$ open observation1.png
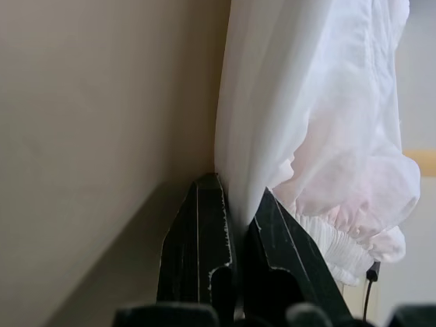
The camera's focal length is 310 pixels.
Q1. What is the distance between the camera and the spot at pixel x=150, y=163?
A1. 3 inches.

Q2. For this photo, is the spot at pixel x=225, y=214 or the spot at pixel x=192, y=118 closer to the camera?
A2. The spot at pixel x=225, y=214.

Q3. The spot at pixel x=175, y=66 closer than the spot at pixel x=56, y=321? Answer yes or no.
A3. No.

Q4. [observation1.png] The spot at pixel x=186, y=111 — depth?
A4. 4 inches.

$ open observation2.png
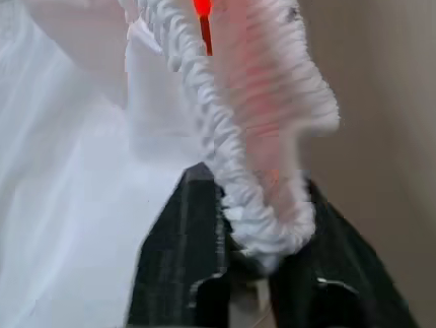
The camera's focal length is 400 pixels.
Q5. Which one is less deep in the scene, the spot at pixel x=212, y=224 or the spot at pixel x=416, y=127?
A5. The spot at pixel x=212, y=224.

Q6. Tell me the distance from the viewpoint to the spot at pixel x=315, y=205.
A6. 3 inches.

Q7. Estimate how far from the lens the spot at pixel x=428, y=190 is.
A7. 4 inches.

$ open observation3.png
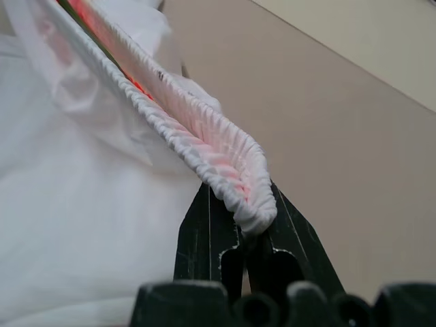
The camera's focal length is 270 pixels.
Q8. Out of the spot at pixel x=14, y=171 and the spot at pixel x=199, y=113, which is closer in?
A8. The spot at pixel x=199, y=113.

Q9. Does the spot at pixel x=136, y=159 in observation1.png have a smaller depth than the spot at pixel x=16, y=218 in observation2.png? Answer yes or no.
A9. Yes.

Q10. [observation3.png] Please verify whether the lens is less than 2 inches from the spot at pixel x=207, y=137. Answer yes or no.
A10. No.

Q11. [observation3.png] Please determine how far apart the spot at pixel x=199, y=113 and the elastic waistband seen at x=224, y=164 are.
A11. 1 inch.

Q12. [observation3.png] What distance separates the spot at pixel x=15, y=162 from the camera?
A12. 8 inches.

